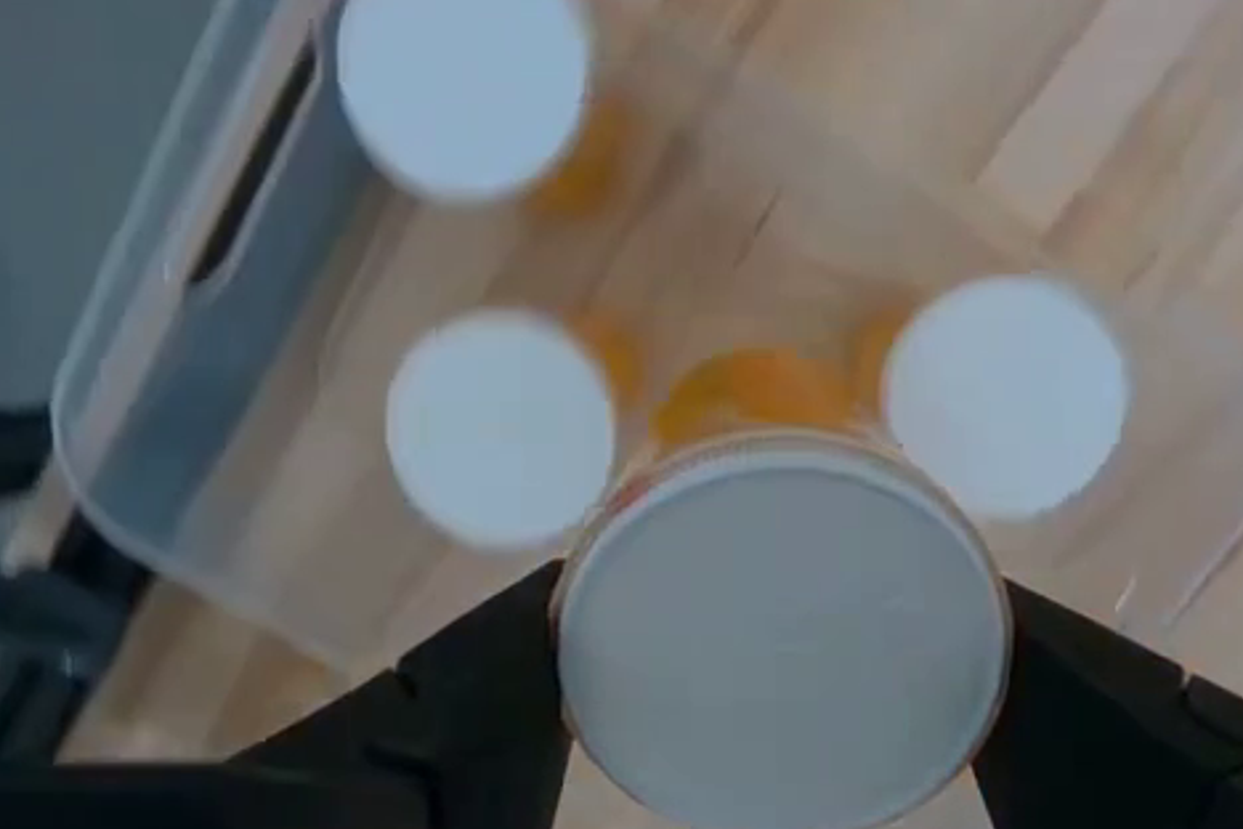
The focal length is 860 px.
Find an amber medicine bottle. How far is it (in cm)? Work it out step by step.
Pixel: (782, 628)
Edges: (556, 636), (1010, 636)
Size in the image = 1010 − 556 = 454 px
True size ≈ 4.2 cm
Depth = focal length × true size ÷ size in the image = 860 × 4.2 ÷ 454 = 8.0 cm
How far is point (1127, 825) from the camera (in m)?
0.069
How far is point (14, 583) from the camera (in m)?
0.225
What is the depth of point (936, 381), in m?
0.157
